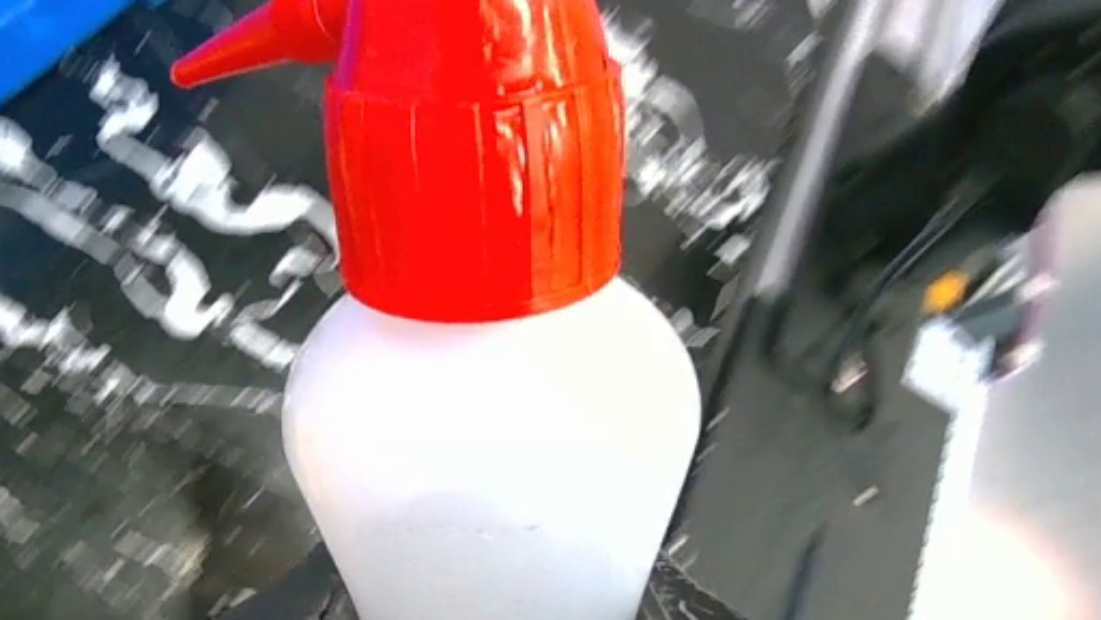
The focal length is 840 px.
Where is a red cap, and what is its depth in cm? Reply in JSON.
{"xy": [474, 110], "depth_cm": 7.8}
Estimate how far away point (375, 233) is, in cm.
8.5
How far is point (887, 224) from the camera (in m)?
0.36
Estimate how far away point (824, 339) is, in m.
0.37
